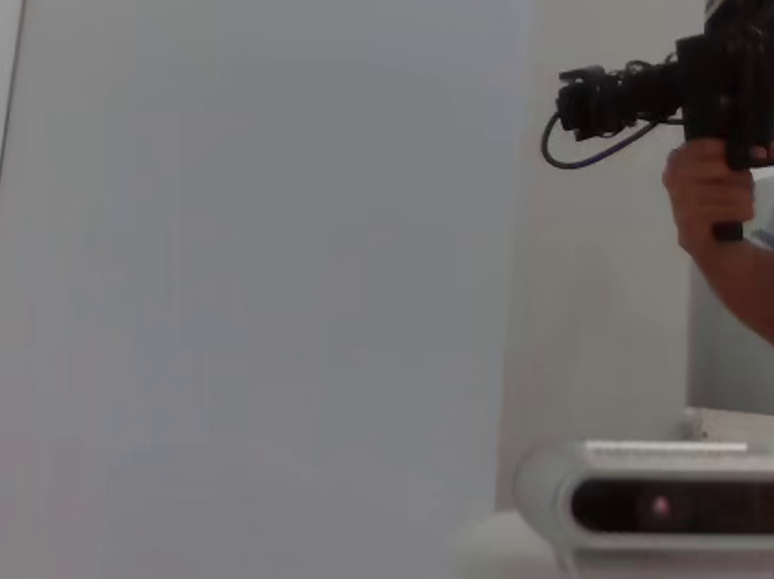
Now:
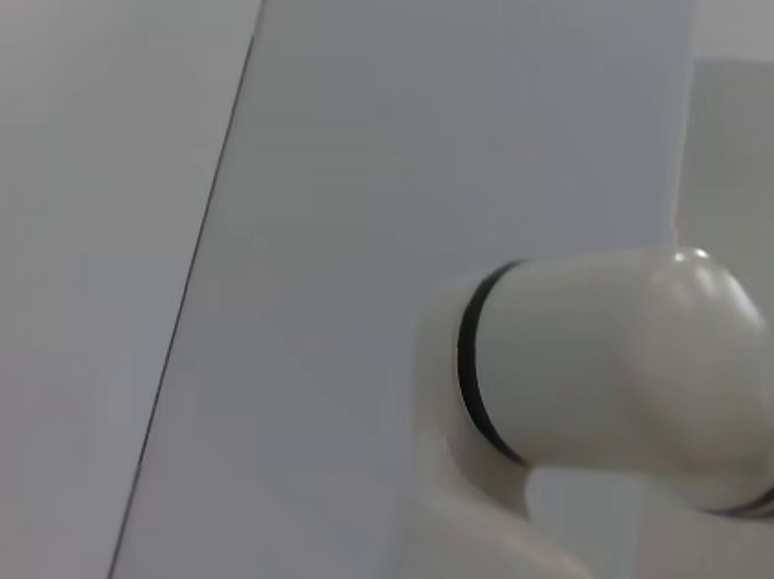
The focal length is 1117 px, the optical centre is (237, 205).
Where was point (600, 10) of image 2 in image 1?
out of view
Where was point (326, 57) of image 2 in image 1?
out of view
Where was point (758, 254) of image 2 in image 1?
out of view
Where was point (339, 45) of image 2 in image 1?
out of view
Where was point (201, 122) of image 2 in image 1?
out of view
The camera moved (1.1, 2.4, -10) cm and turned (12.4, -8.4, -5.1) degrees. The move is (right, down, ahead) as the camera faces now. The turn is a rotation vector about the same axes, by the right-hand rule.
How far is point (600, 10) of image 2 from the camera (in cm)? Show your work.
Match in image 1: out of view, so can't triangulate
Estimated depth ≈ 98.5 cm
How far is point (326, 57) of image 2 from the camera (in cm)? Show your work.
Match in image 1: out of view, so can't triangulate
Estimated depth ≈ 104.1 cm
